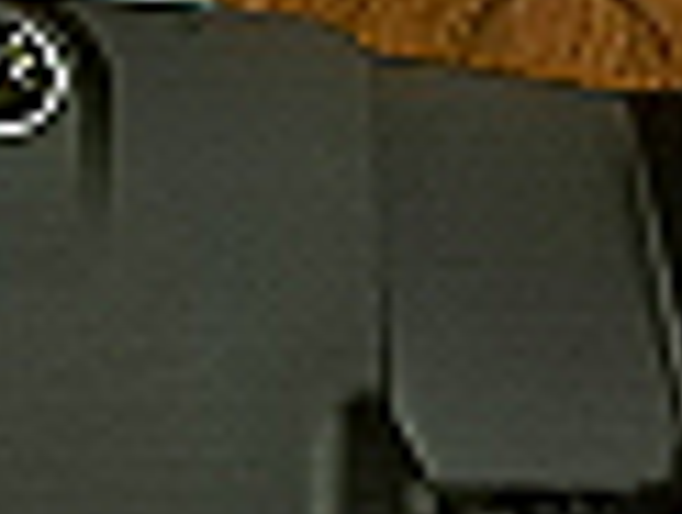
Question: am i right that the spot at pixel (586, 474) is further from camera than the spot at pixel (251, 508)
Reply YES or NO.
Answer: YES

Question: am i right that the spot at pixel (642, 273) is further from camera than the spot at pixel (106, 184)
Reply YES or NO.
Answer: YES

Question: am i right that the spot at pixel (419, 396) is further from camera than the spot at pixel (609, 195)
Reply YES or NO.
Answer: NO

Question: Are the camera and the spot at pixel (654, 117) separated by more than 30 cm? Reply YES or NO.
Answer: YES

Question: If I drew a straight line from the spot at pixel (419, 396) to the spot at pixel (609, 195), how long would it be? Report lengths in centimetres. A rough figure will do.
Answer: From the spot at pixel (419, 396) to the spot at pixel (609, 195) it is 18 cm.

